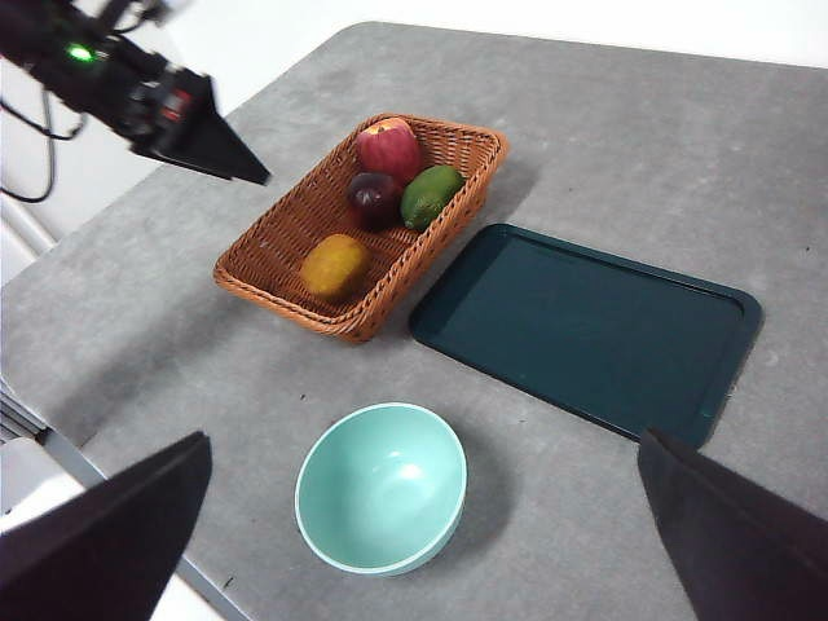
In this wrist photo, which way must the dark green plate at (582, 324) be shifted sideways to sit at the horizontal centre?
Left.
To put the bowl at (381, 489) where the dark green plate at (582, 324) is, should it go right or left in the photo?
Right.
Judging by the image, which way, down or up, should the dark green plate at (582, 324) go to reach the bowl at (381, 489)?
Down.
